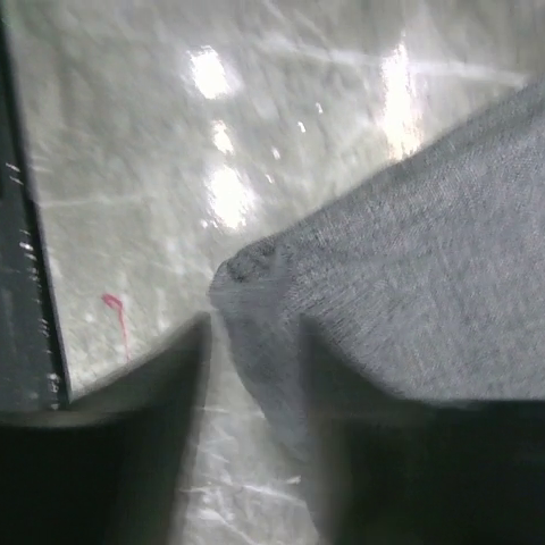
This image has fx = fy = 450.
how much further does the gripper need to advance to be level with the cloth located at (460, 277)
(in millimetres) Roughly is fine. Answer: around 34 millimeters
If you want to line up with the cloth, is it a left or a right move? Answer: right
